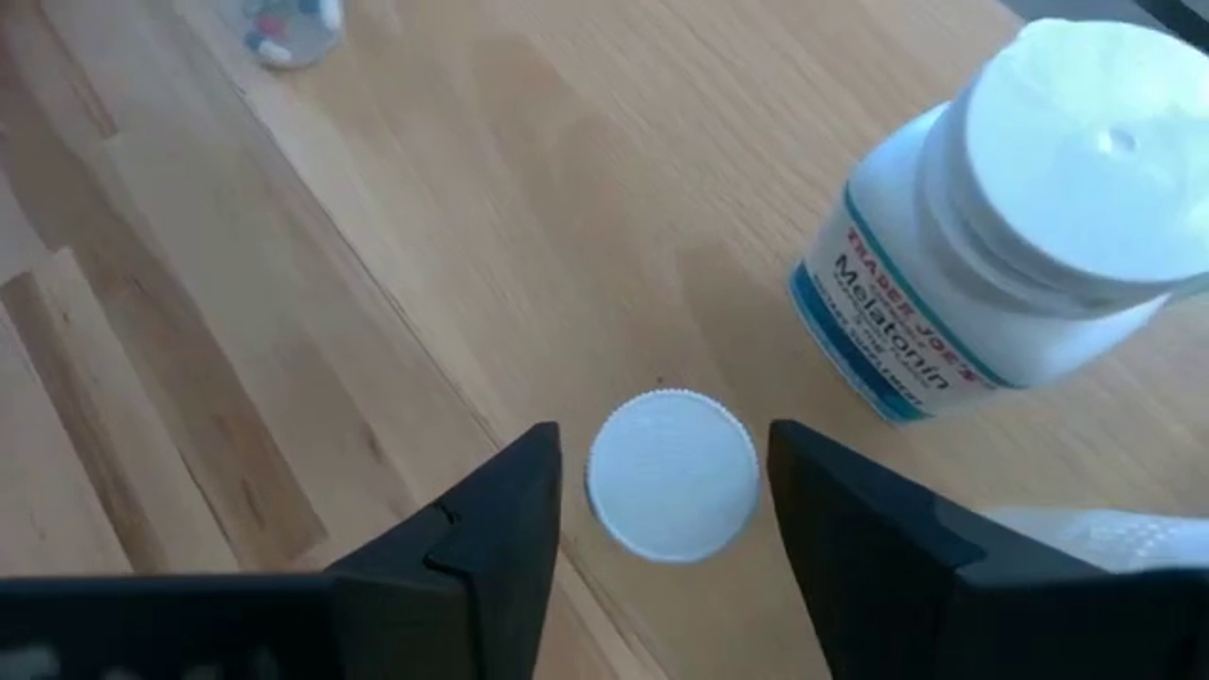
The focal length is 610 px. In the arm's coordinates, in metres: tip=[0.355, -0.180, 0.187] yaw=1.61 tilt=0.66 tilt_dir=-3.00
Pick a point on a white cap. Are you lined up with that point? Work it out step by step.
White cap: pixel (673, 463)
Where the gripper would land if lowered straight down: (675, 444)
Gap right in the picture: about -0.001 m
Gap up in the picture: about -0.004 m
Picture right, in the arm's axes = (cos(yaw), sin(yaw)) = (cos(1.61), sin(1.61)) = (-0.039, 0.999)
Picture up, in the arm's axes = (-sin(yaw), cos(yaw)) = (-0.999, -0.039)
Move = gap right * picture right + gap up * picture up = -0.001 * (-0.039, 0.999) + (-0.004) * (-0.999, -0.039) = (0.004, -0.001) m
Target = tip + move = (0.355, -0.180) + (0.004, -0.001) = (0.359, -0.181) m
Distance to move = sqrt(0.004^2 + (-0.001)^2) = 0.004 m
Lined up (within 0.02 m)? 0.004 < 0.02, so yes
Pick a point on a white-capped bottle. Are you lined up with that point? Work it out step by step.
White-capped bottle: pixel (1013, 238)
Where the gripper would land if lowered straight down: (675, 444)
Gap right in the picture: about 0.043 m
Gap up in the picture: about 0.021 m
Picture right, in the arm's axes = (cos(yaw), sin(yaw)) = (cos(1.61), sin(1.61)) = (-0.039, 0.999)
Picture up, in the arm's axes = (-sin(yaw), cos(yaw)) = (-0.999, -0.039)
Move = gap right * picture right + gap up * picture up = 0.043 * (-0.039, 0.999) + 0.021 * (-0.999, -0.039) = (-0.023, 0.042) m
Target = tip + move = (0.355, -0.180) + (-0.023, 0.042) = (0.332, -0.138) m
Distance to move = sqrt((-0.023)^2 + 0.042^2) = 0.048 m
Lined up (within 0.02 m)? 0.048 >= 0.02, so no
